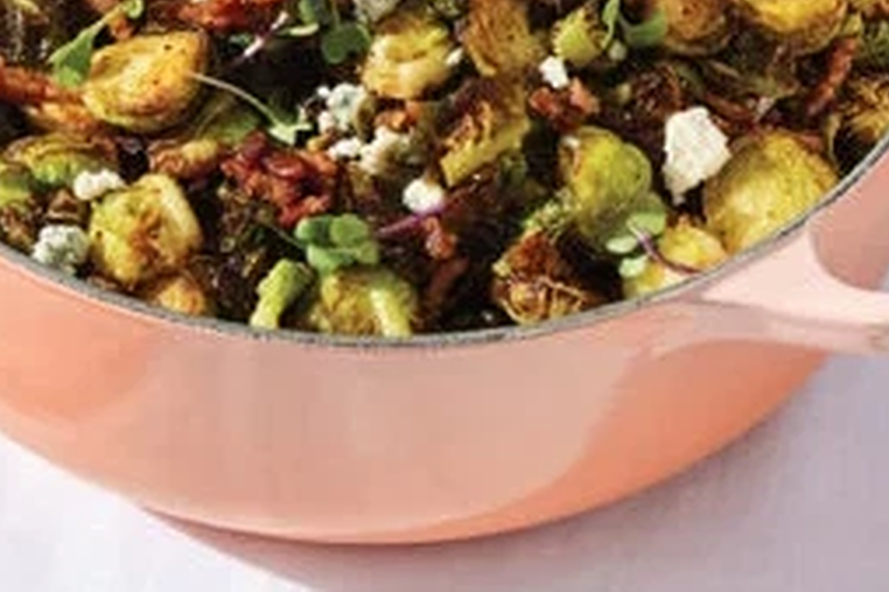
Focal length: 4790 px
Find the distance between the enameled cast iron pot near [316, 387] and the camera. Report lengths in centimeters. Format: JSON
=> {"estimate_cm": 91.6}
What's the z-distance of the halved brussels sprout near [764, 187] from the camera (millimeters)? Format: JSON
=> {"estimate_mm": 973}
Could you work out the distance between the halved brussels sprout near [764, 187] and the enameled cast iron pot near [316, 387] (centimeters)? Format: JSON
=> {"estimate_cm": 11.4}
